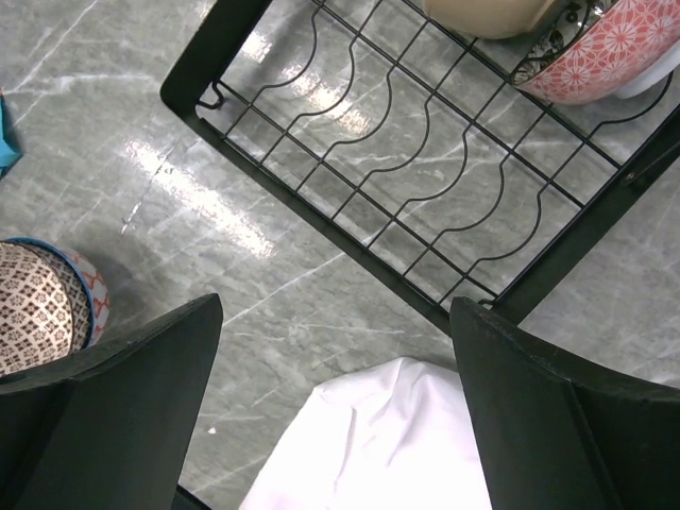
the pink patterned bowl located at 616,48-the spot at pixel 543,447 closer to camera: the spot at pixel 543,447
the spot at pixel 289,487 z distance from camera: 0.385 m
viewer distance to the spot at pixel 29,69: 0.366 m
